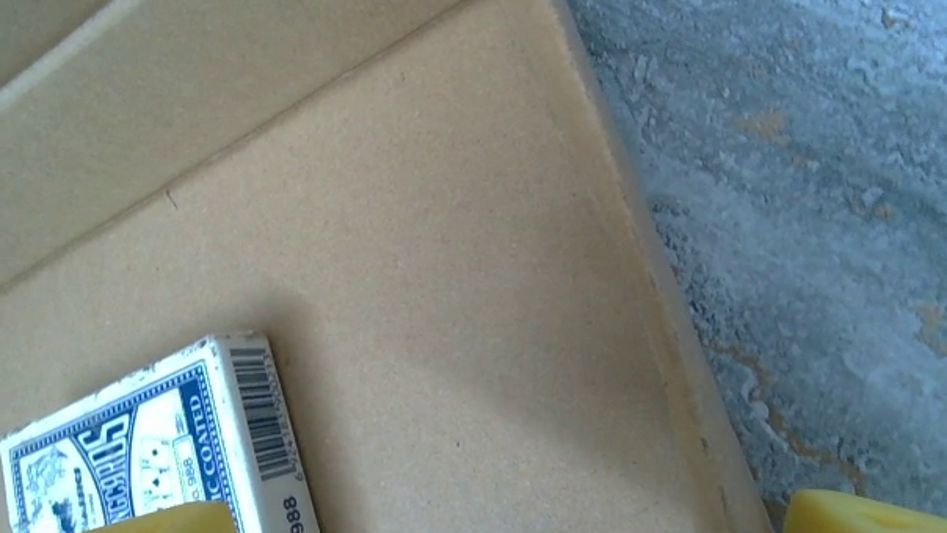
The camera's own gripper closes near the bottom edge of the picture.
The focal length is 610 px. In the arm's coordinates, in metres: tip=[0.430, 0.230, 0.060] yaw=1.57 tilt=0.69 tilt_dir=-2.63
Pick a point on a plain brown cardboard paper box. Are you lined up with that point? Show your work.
Plain brown cardboard paper box: pixel (325, 135)
Where the gripper would land, going straight down: (582, 484)
Gap right in the picture ≈ -0.066 m
Gap up in the picture ≈ 0.088 m
Picture right, in the arm's axes = (cos(yaw), sin(yaw)) = (cos(1.57), sin(1.57)) = (0.001, 1.000)
Picture up, in the arm's axes = (-sin(yaw), cos(yaw)) = (-1.000, 0.001)
Move = gap right × picture right + gap up × picture up = -0.066 × (0.001, 1.000) + 0.088 × (-1.000, 0.001) = (-0.088, -0.066) m
Target = tip + move = (0.430, 0.230) + (-0.088, -0.066) = (0.342, 0.164) m
Length of the move = √((-0.088)² + (-0.066)²) = 0.110 m
Lined up (within 0.02 m)? 0.110 ≥ 0.02, so no
